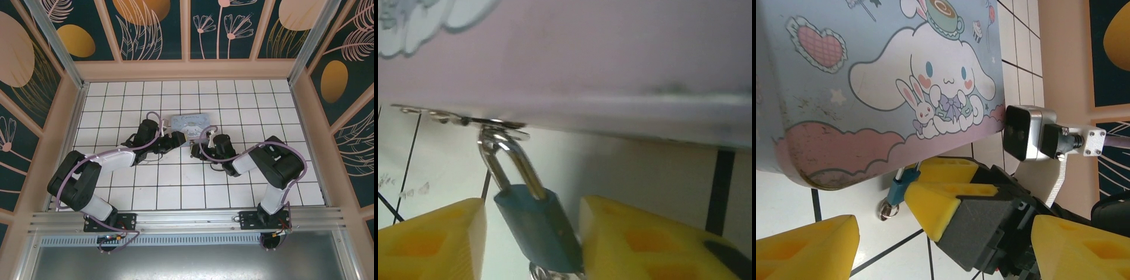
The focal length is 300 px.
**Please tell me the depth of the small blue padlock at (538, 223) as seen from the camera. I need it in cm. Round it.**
8cm

